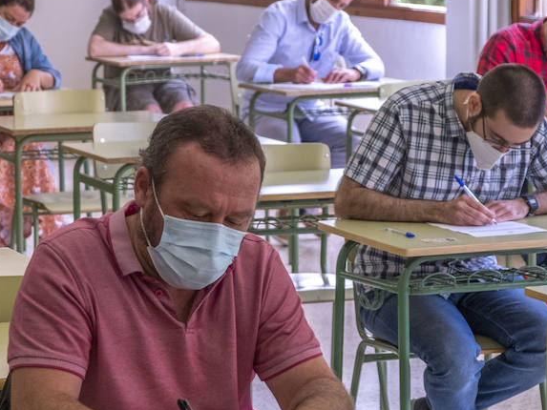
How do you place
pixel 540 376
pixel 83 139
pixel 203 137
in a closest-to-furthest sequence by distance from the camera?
pixel 203 137 < pixel 540 376 < pixel 83 139

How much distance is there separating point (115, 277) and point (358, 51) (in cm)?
569

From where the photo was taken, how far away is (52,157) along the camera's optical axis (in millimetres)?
6668

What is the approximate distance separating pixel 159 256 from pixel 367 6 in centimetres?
747

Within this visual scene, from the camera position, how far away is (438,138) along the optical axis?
4.08m

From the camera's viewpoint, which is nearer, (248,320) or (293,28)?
(248,320)

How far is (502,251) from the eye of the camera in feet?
12.3

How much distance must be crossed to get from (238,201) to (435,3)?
6.82m

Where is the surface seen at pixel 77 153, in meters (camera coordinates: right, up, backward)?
(-0.70, 0.18, -5.50)

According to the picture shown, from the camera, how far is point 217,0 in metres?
11.3

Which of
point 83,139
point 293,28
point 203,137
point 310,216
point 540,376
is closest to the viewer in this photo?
point 203,137

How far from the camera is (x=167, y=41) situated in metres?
8.92

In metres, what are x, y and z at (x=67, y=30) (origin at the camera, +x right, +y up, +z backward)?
(-1.57, 1.33, -11.63)

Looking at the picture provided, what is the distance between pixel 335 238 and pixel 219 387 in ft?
17.3

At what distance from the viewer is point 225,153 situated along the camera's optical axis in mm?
2211

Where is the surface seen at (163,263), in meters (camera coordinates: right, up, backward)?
(-0.16, -0.08, -2.21)

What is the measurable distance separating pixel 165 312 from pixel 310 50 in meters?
5.60

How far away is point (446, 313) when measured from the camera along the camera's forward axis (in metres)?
3.87

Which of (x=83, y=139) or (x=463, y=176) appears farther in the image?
(x=83, y=139)

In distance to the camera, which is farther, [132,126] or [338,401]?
[132,126]

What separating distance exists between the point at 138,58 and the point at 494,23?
1.93 metres

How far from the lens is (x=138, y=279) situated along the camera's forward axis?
225cm

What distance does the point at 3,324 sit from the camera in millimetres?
2959
